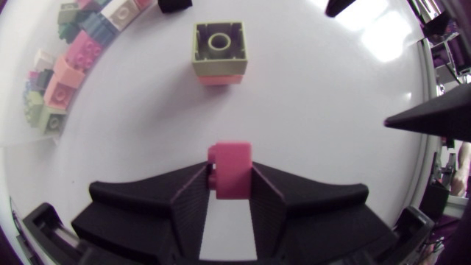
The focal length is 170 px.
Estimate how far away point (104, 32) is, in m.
0.12
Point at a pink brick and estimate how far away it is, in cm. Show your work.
Pixel: (232, 157)
Opposite edges: (229, 141), (229, 199)
Size in the image = 199 - 141 = 58 px
Physical size ≈ 3.4 cm
Depth = focal length * physical size / size in the image = 170 * 3.4 / 58 = 10.0 cm
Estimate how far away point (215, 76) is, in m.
0.11
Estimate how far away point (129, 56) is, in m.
0.13
